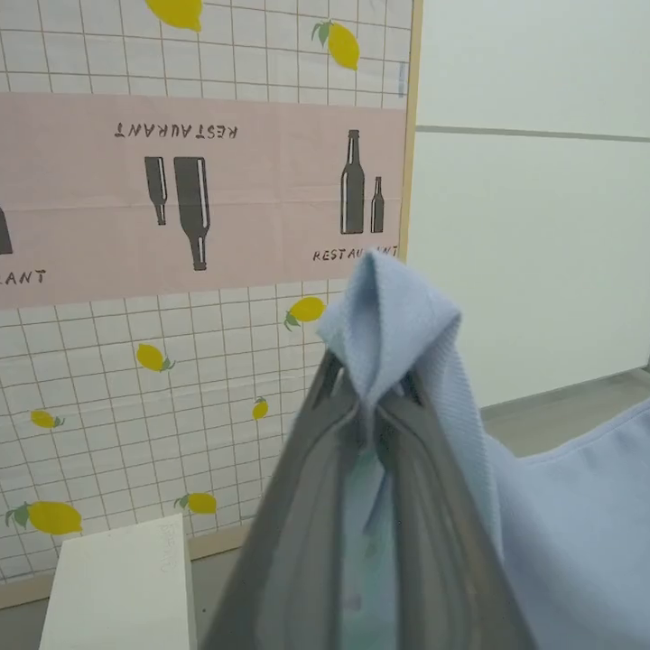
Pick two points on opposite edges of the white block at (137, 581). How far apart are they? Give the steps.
Actual size ≈ 24.4 cm
Opposite edges: (53, 581), (191, 581)
Apparent size = 191 − 53 = 138 px
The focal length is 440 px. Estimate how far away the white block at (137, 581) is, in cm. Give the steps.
Distance = focal length × actual size ÷ apparent size = 440 × 24.4 ÷ 138 = 77.8 cm
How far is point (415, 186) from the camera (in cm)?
102.4
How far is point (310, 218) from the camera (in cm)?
77.5
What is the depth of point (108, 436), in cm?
77.8
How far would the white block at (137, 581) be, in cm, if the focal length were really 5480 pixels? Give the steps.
Distance = focal length × actual size ÷ apparent size = 5480 × 24.4 ÷ 138 = 968.9 cm
